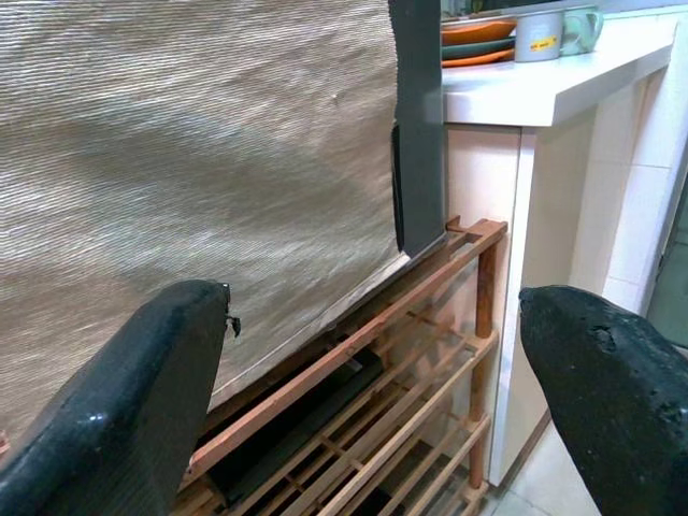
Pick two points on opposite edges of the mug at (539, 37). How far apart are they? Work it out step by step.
Real size ≈ 8.3 cm
Opposite edges: (516, 37), (561, 37)
Apparent size = 561 - 516 = 45 px
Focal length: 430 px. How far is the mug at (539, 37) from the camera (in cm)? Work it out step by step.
Depth = focal length × real size / apparent size = 430 × 8.3 / 45 = 79.3 cm
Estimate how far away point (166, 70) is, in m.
0.225
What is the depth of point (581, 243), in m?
0.816
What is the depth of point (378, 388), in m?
0.584
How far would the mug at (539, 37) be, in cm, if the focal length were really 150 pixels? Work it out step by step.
Depth = focal length × real size / apparent size = 150 × 8.3 / 45 = 27.7 cm
